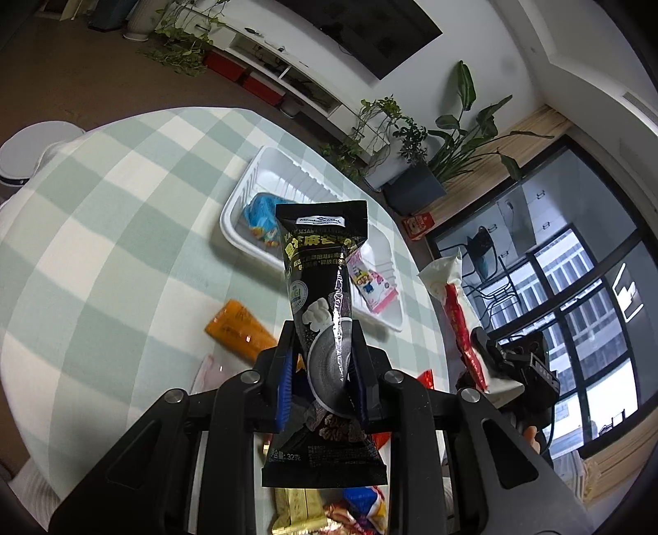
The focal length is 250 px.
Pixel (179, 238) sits 0.2 m from the camera.
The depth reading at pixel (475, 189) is 2.2 m.
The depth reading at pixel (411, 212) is 2.4 m.
